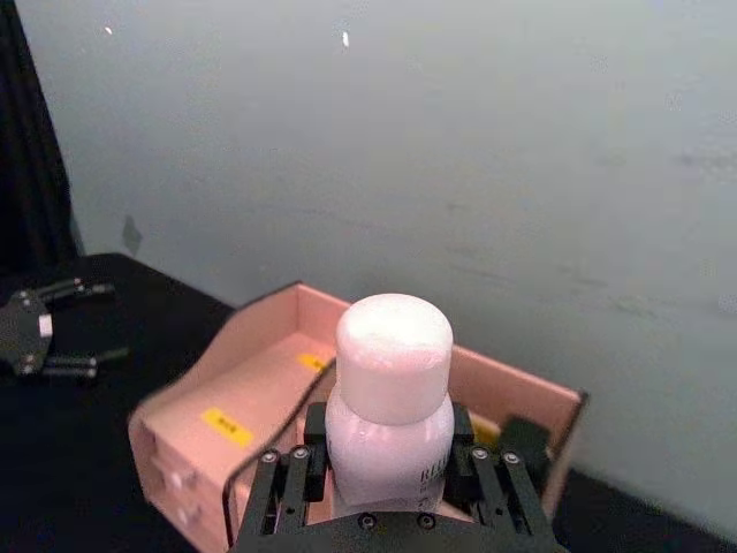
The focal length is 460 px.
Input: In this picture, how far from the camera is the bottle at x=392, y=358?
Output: About 12cm.
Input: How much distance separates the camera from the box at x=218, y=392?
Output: About 38cm.
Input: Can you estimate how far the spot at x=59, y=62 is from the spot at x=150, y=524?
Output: About 79cm.
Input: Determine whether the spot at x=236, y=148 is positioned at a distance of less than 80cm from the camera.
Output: Yes.
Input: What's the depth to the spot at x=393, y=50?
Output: About 41cm.
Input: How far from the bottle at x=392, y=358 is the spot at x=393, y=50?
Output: About 37cm.
